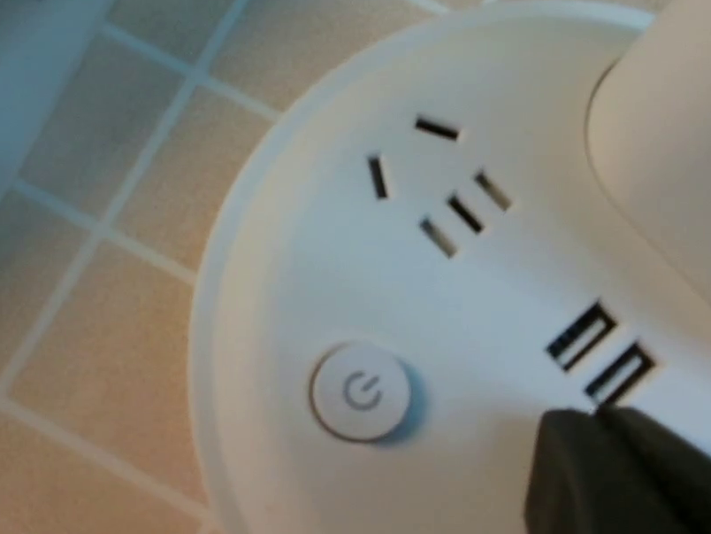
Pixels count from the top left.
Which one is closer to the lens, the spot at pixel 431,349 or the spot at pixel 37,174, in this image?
The spot at pixel 431,349

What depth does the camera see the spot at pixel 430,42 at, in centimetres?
13.9 centimeters

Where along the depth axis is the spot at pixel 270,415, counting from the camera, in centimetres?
12.3 centimeters

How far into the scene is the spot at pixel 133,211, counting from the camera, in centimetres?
15.6 centimeters

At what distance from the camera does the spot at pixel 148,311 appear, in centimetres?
15.3 centimeters

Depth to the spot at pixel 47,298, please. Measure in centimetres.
15.1 centimeters

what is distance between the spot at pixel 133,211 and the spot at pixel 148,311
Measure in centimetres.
2.0 centimeters

